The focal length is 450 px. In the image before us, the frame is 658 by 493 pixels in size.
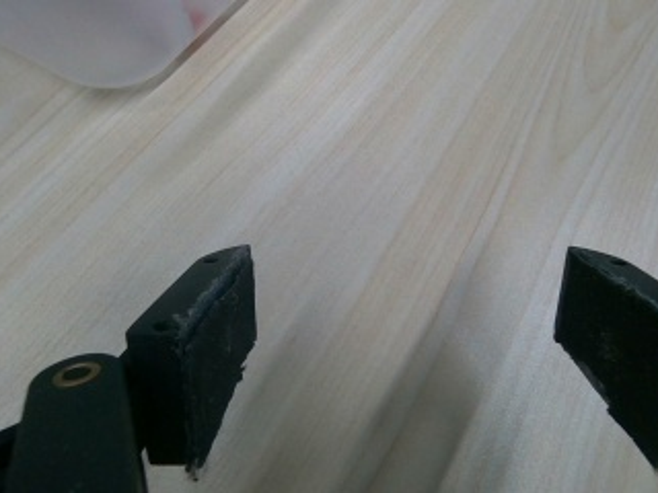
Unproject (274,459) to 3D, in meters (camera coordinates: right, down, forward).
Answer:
(-0.013, 0.053, 0.113)

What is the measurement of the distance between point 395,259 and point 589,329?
0.063 m

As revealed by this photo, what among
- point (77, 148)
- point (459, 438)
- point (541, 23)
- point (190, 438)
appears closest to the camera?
point (190, 438)

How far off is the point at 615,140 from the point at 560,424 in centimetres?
10.9

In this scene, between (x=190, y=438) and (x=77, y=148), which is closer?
(x=190, y=438)

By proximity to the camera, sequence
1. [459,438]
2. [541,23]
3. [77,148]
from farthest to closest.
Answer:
[541,23], [77,148], [459,438]

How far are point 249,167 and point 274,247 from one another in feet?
0.098

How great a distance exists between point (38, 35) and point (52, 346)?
106mm

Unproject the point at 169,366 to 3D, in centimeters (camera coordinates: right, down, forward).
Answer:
(-2.2, 1.7, 6.5)

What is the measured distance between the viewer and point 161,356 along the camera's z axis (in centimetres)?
6.5

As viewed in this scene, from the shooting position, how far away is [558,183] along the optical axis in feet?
0.494

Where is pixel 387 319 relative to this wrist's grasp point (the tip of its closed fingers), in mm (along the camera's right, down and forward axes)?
(-2, 14, 17)

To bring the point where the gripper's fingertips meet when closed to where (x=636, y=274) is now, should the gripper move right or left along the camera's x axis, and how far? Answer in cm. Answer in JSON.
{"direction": "right", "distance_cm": 3.7}

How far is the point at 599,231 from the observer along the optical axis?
14.4cm

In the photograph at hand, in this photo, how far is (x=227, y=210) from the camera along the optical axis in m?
0.141

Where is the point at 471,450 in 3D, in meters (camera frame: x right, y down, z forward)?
(0.038, 0.054, 0.115)

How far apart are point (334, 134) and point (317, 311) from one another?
0.063m

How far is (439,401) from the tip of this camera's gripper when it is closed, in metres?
0.037

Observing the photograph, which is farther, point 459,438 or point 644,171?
point 644,171

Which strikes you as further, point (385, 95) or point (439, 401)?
point (385, 95)

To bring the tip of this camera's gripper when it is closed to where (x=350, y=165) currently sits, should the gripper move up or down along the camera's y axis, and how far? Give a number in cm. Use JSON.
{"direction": "up", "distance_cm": 3.5}

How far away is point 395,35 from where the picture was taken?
0.176 metres

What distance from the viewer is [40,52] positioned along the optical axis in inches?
6.06

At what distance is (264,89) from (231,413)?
109mm

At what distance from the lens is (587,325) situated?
0.084m

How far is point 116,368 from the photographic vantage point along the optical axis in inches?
2.57

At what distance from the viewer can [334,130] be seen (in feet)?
0.510
